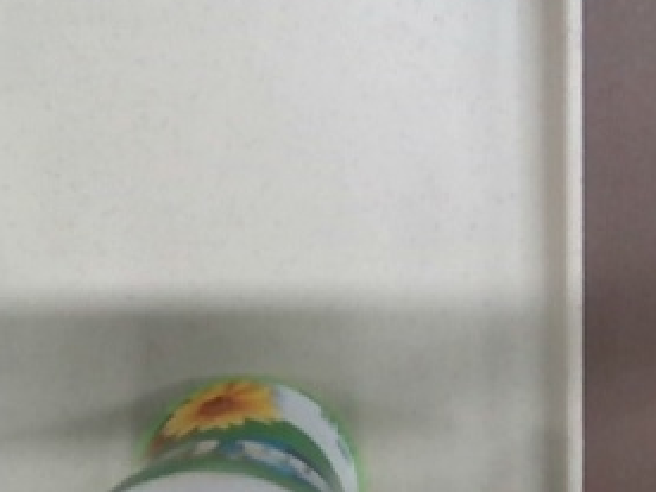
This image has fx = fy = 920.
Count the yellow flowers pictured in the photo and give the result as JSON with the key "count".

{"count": 1}

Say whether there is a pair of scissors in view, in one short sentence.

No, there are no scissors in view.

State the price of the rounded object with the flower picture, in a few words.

Can't tell from the photo.

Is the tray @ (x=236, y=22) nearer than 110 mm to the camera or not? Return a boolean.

False

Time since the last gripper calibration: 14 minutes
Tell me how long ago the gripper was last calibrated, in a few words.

14 minutes ago

